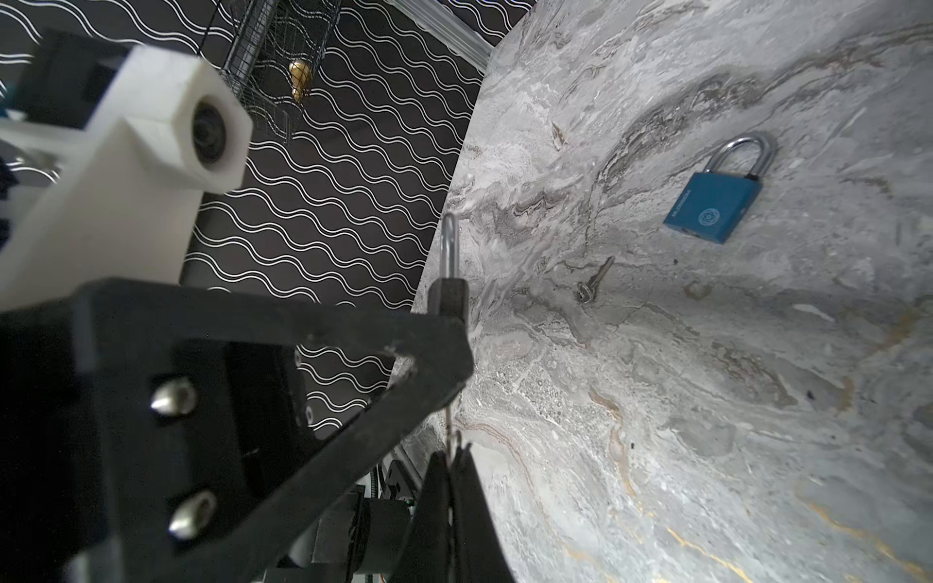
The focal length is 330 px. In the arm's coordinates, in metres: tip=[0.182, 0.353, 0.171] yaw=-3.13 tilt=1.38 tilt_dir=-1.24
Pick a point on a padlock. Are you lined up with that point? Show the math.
Padlock: pixel (717, 197)
Spot straight below the gripper: (724, 516)
Offset right in the image: about 0.080 m, after correcting for the viewing angle (in raw pixels, the point is left of the landing spot)
Offset up in the image: about 0.137 m
Image right, in the arm's axes = (cos(yaw), sin(yaw)) = (cos(-3.13), sin(-3.13)) = (-1.000, -0.012)
Image up, in the arm's axes = (-sin(yaw), cos(yaw)) = (0.012, -1.000)
Move = offset right * image right + offset up * image up = 0.080 * (-1.000, -0.012) + 0.137 * (0.012, -1.000) = (-0.078, -0.138) m
Goal = tip + move = (0.182, 0.353) + (-0.078, -0.138) = (0.104, 0.215) m
Distance to move = sqrt((-0.078)^2 + (-0.138)^2) = 0.159 m
Lined up (within 0.02 m)? 0.159 >= 0.02, so no
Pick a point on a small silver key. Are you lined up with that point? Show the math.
Small silver key: pixel (584, 294)
Spot straight below the gripper: (724, 516)
Offset right in the image: about -0.027 m
Offset up in the image: about 0.149 m
Image right, in the arm's axes = (cos(yaw), sin(yaw)) = (cos(-3.13), sin(-3.13)) = (-1.000, -0.012)
Image up, in the arm's axes = (-sin(yaw), cos(yaw)) = (0.012, -1.000)
Move = offset right * image right + offset up * image up = -0.027 * (-1.000, -0.012) + 0.149 * (0.012, -1.000) = (0.029, -0.149) m
Goal = tip + move = (0.182, 0.353) + (0.029, -0.149) = (0.211, 0.204) m
Distance to move = sqrt(0.029^2 + (-0.149)^2) = 0.152 m
Lined up (within 0.02 m)? 0.152 >= 0.02, so no
